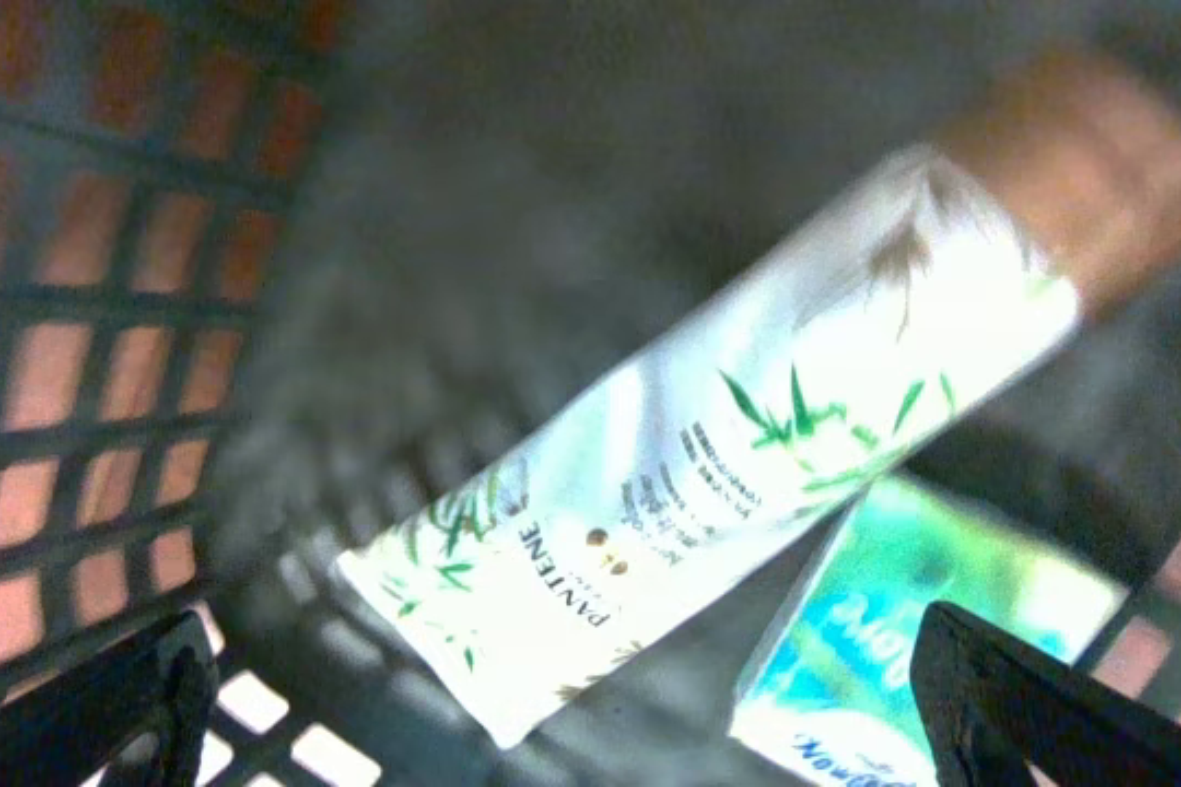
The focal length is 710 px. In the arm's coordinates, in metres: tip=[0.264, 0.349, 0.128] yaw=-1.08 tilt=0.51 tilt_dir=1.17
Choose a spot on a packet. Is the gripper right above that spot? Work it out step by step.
Packet: at (924, 547)
Where the gripper would land: (670, 521)
Gap right in the picture ≈ 0.053 m
Gap up in the picture ≈ 0.000 m
Picture right, in the arm's axes = (cos(yaw), sin(yaw)) = (cos(-1.08), sin(-1.08)) = (0.471, -0.882)
Picture up, in the arm's axes = (-sin(yaw), cos(yaw)) = (0.882, 0.471)
Move = gap right * picture right + gap up * picture up = 0.053 * (0.471, -0.882) + 0.000 * (0.882, 0.471) = (0.025, -0.047) m
Target = tip + move = (0.264, 0.349) + (0.025, -0.047) = (0.289, 0.302) m
Distance to move = sqrt(0.025^2 + (-0.047)^2) = 0.053 m
Lined up (within 0.02 m)? 0.053 >= 0.02, so no
